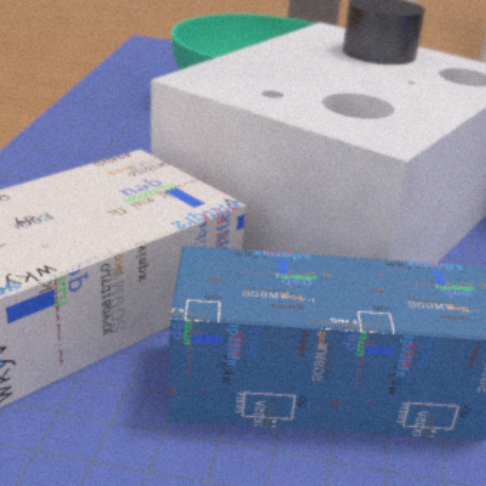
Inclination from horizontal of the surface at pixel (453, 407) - 90 degrees
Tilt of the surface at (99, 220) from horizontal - 0 degrees
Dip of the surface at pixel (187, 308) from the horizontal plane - 1 degree
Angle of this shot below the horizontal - 29 degrees
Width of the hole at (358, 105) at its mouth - 31 millimeters
